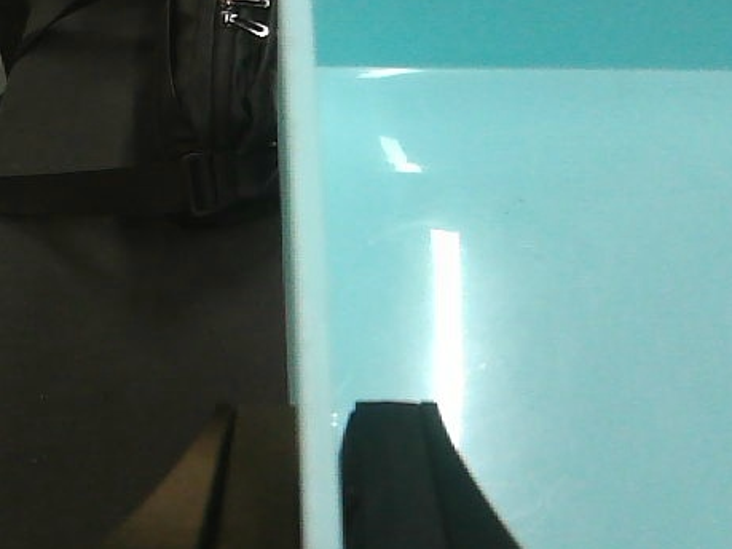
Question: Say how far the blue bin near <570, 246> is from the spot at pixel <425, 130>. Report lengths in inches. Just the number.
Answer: 2.0

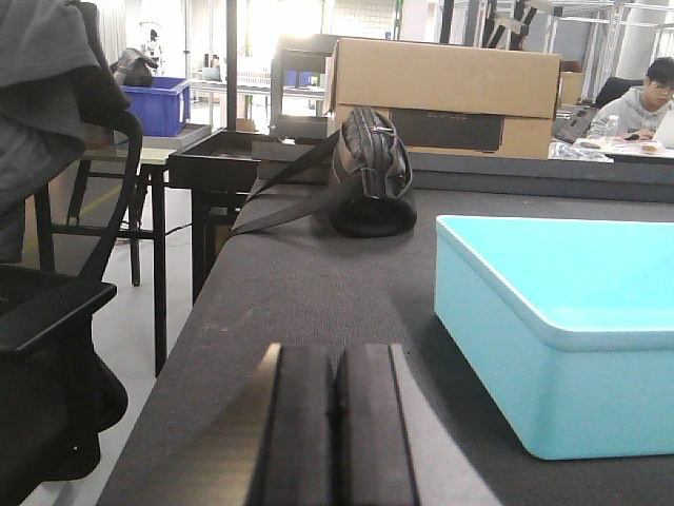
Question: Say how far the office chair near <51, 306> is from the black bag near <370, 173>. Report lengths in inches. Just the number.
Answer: 21.0

